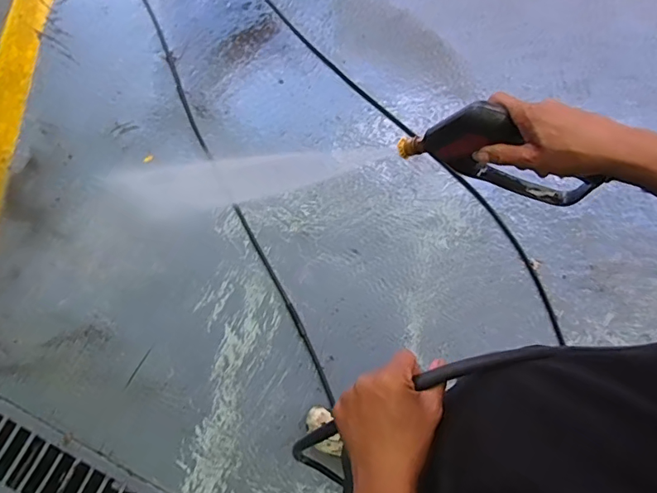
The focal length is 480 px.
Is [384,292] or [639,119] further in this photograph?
[639,119]

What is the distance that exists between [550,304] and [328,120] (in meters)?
0.965

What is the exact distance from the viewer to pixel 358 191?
1.630 m

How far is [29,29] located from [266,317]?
138.2cm

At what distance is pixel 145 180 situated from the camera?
1.580 m

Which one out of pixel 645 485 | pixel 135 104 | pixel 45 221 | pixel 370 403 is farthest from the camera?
pixel 135 104

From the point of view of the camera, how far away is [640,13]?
5.930 ft

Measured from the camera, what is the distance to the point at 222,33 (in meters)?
1.866

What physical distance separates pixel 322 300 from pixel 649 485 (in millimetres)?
1277

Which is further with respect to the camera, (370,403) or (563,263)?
(563,263)

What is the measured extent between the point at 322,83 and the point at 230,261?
29.49 inches

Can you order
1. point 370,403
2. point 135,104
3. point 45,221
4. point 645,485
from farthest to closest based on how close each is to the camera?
point 135,104 → point 45,221 → point 370,403 → point 645,485

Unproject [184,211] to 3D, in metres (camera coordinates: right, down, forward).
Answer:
(-0.468, -0.114, 1.562)

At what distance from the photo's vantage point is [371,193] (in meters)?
1.626

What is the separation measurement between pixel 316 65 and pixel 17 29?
110.1 cm

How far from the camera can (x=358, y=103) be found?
5.731ft

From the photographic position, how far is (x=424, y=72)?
70.31 inches

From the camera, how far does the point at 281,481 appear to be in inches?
53.30

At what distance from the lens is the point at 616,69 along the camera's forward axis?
5.734 ft

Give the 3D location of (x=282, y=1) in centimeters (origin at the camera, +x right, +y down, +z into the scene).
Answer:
(-18.1, -96.6, 189.9)

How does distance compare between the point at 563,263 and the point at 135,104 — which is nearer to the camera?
the point at 563,263

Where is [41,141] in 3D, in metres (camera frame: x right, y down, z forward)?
(-0.986, -0.360, 1.658)

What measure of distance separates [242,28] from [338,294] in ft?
3.677
